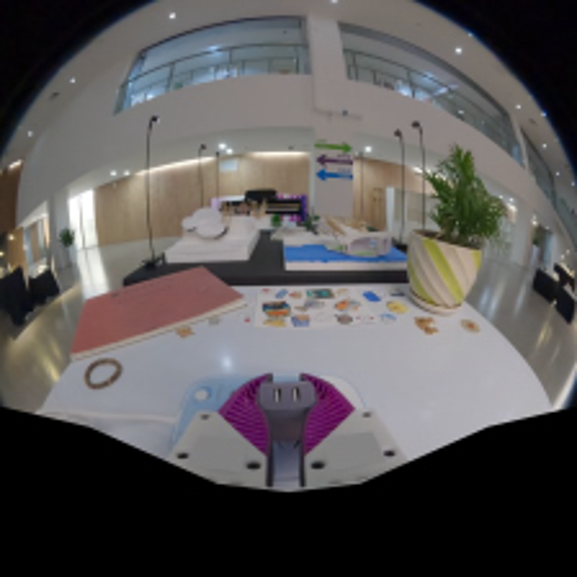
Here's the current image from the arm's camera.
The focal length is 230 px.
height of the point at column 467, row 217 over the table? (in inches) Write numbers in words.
Eight inches.
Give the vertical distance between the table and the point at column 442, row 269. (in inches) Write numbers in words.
Four inches.
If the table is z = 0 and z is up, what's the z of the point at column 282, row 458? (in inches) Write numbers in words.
One inch.
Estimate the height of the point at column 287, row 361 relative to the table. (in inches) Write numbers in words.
Zero inches.
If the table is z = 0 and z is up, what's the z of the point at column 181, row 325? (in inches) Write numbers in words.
Zero inches.
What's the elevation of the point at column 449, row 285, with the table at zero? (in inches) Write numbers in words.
Three inches.
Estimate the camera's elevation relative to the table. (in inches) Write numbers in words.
Eight inches.
